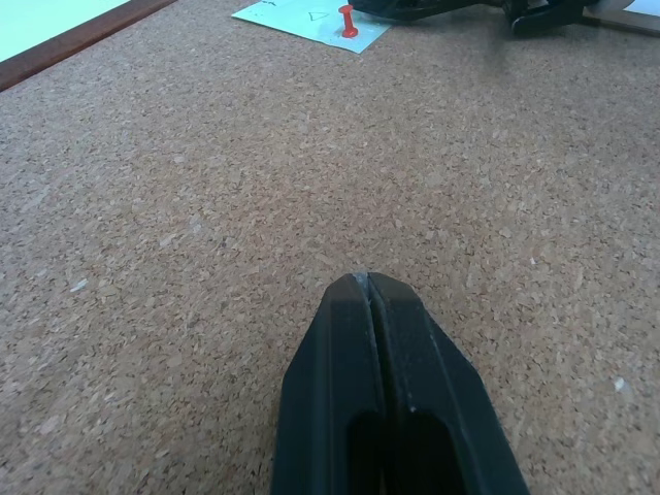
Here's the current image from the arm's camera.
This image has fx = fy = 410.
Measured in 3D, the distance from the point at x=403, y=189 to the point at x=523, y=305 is 0.050 m.
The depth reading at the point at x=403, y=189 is 0.131 m.
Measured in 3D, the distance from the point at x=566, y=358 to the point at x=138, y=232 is 0.120 m.
